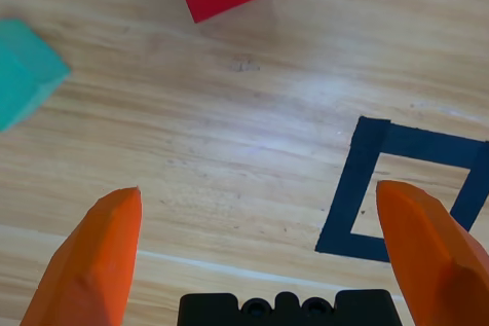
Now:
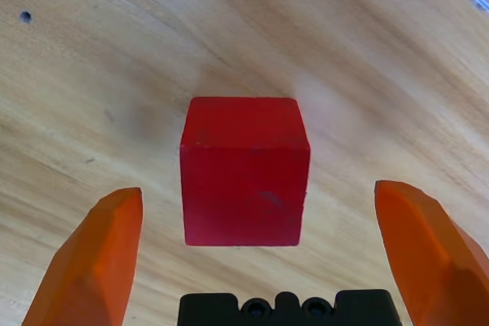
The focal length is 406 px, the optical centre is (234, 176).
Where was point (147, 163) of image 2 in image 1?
[165, 15]
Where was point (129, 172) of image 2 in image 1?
[153, 29]
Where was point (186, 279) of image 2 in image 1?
[229, 117]
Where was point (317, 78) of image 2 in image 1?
out of view
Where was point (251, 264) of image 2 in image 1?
[274, 83]
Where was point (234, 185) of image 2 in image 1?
out of view
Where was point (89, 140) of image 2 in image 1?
[121, 12]
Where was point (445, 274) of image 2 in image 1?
on the gripper
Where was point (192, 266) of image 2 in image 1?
[229, 103]
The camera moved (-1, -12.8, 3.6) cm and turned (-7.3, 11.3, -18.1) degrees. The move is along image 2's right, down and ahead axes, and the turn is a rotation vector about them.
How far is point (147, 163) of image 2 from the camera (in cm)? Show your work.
In image 1: (165, 15)
Lens distortion: small
Without the rotation = (165, 15) rotated by (7.3, -11.3, 18.1) degrees = (142, -85)
Parallax in y = -85 - 163 = -248 px
Pixels from centre = -85 - 176 = -261 px
Depth = (focal length · move down - pixels from centre · move ahead) / parallax = (406 · (-12.8) - (-261) · 3.6) / (-248) = (-5196.8 - (-939.6)) / (-248) = -4257.2 / (-248) = 17.2 cm
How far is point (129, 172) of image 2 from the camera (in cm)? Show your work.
In image 1: (153, 29)
Lens distortion: small
Without the rotation = (153, 29) rotated by (7.3, -11.3, 18.1) degrees = (124, -75)
Parallax in y = -75 - 172 = -247 px
Pixels from centre = -75 - 176 = -251 px
Depth = (focal length · move down - pixels from centre · move ahead) / parallax = (406 · (-12.8) - (-251) · 3.6) / (-247) = (-5196.8 - (-903.6)) / (-247) = -4293.2 / (-247) = 17.4 cm
